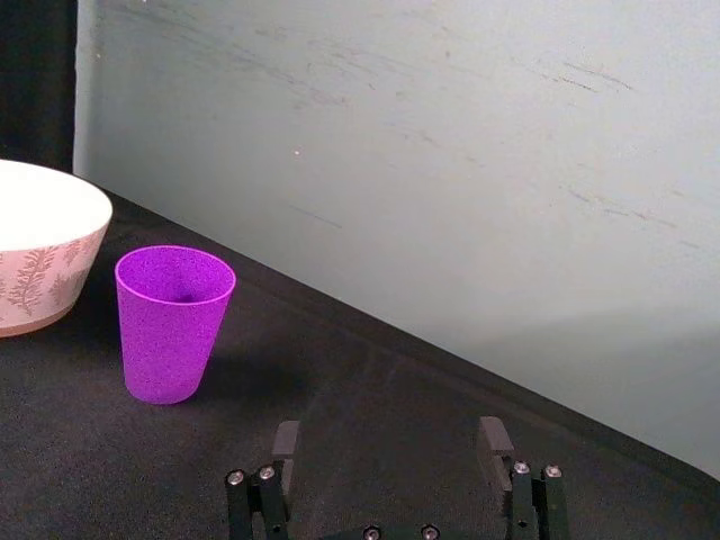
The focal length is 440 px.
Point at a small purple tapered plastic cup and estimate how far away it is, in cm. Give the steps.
Pixel: (173, 287)
Edge pixels: (172, 245), (185, 399)
Size in the image = √((185 − 172)² + (399 − 245)²) = 155 px
Physical size ≈ 9.8 cm
Depth = focal length × physical size / size in the image = 440 × 9.8 / 155 = 27.8 cm
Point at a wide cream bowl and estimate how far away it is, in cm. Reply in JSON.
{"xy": [56, 214], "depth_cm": 33.6}
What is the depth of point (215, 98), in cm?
74.3
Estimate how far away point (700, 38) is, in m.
0.526
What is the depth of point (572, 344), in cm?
71.4
